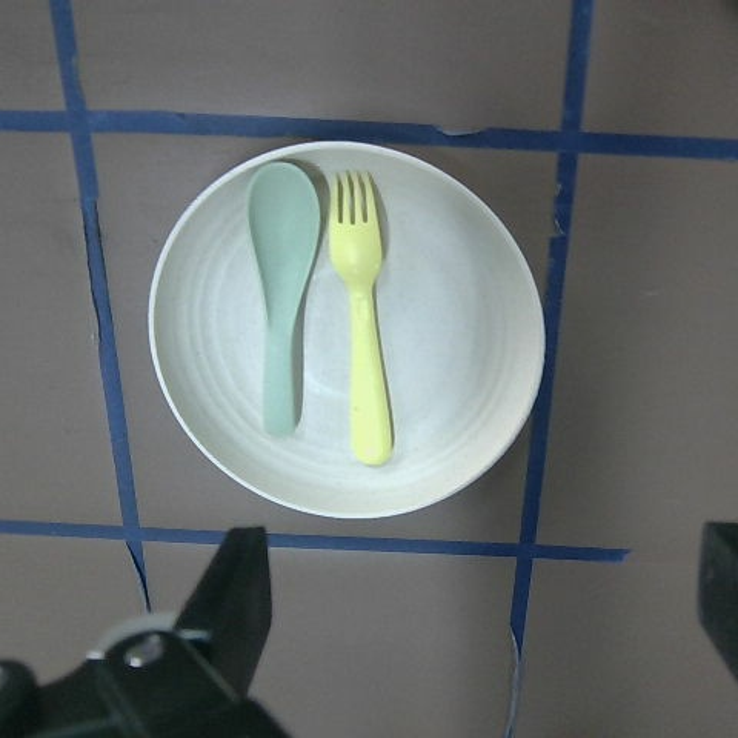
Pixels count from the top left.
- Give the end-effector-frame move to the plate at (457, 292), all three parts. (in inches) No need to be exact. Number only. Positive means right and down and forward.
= (0, -1, 9)
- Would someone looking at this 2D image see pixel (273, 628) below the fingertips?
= yes
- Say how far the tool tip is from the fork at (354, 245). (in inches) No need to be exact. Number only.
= 9
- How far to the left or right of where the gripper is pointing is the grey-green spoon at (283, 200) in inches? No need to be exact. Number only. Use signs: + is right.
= -3
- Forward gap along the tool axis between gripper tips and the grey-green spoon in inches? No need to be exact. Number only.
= 8
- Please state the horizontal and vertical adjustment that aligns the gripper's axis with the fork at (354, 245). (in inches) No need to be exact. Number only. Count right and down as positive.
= (-2, -2)
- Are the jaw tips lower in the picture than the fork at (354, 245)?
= yes
